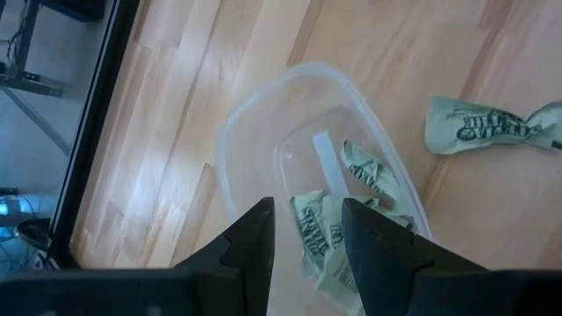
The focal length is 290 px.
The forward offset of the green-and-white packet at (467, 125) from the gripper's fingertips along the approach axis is 3.9 centimetres.
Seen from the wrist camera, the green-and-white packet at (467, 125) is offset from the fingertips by 8.0 centimetres to the right.
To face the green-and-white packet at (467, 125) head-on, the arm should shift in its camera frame up.
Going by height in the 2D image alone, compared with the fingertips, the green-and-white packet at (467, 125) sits higher.
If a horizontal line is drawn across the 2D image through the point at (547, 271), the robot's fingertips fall above it.
